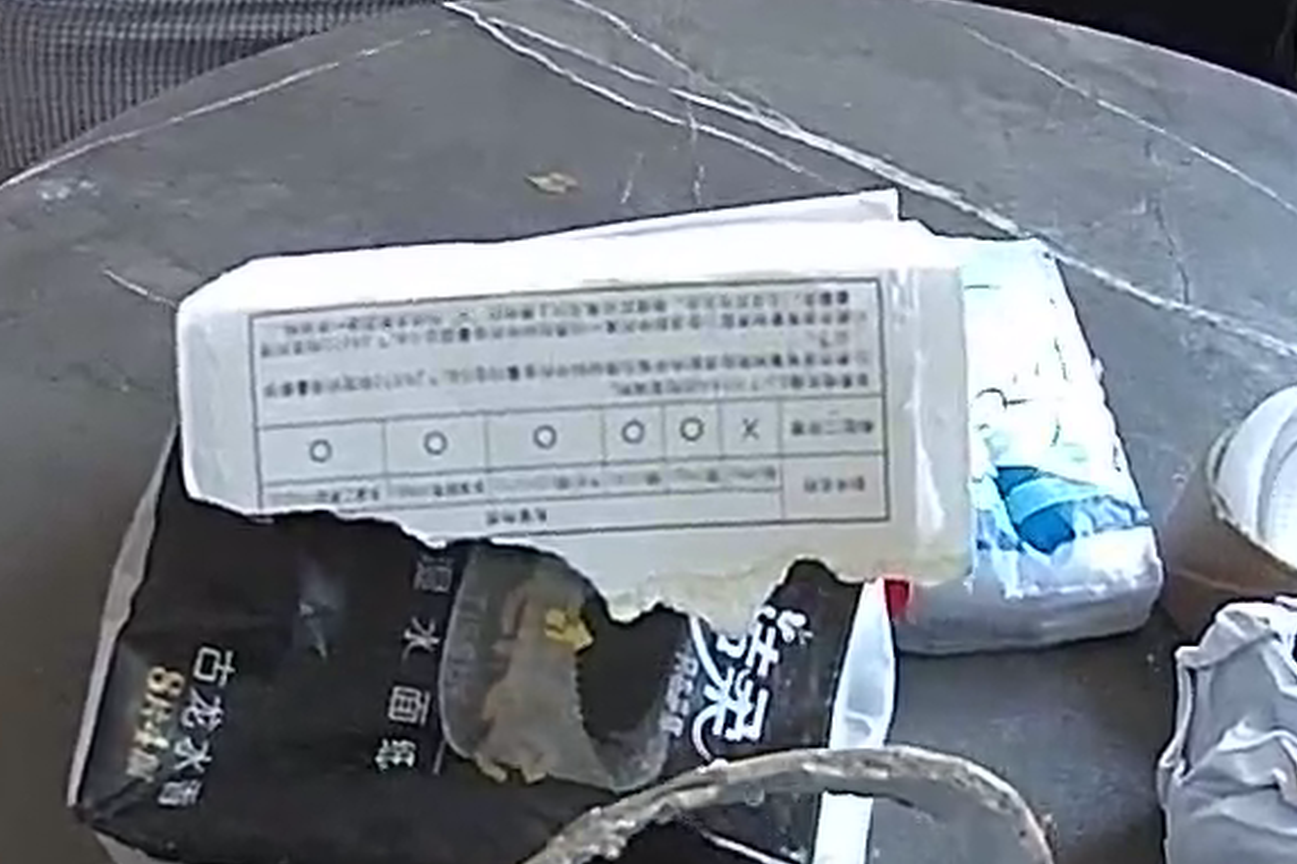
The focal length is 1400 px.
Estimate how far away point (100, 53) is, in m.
0.852
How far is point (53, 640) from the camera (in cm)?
15.4
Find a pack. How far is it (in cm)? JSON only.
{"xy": [332, 749], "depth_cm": 12.5}
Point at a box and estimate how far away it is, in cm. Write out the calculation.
Position in the image: (581, 409)
Endpoints: (184, 475), (966, 392)
Size in the image = √((966 - 184)² + (475 - 392)²) = 786 px
Physical size ≈ 7.4 cm
Depth = focal length × physical size / size in the image = 1400 × 7.4 / 786 = 13.2 cm
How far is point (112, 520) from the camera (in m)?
0.170
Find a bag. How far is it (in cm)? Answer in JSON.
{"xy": [1046, 477], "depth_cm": 17.3}
